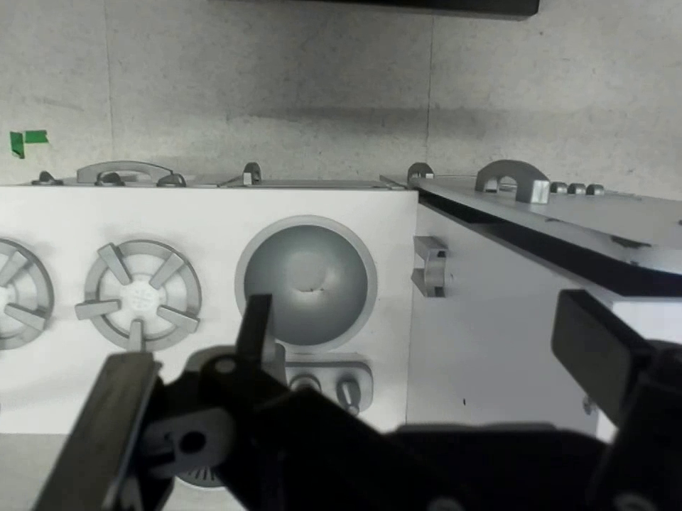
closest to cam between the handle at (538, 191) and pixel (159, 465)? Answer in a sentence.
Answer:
Between pixel (159, 465) and the handle at (538, 191), the nearer to the camera turns out to be pixel (159, 465).
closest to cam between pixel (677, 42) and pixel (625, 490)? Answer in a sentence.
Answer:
Between pixel (625, 490) and pixel (677, 42), the nearer to the camera turns out to be pixel (625, 490).
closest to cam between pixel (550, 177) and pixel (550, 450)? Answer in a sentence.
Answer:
Between pixel (550, 450) and pixel (550, 177), the nearer to the camera turns out to be pixel (550, 450).
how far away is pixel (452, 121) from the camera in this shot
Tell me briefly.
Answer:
Pixel (452, 121) lies at roughly 1044 millimeters from the camera.
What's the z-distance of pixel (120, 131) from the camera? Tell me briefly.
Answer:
The camera depth at pixel (120, 131) is 1011 millimeters.
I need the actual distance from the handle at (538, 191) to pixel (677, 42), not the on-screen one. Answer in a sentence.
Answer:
A string stretched from the handle at (538, 191) to pixel (677, 42) would measure 904 millimeters.
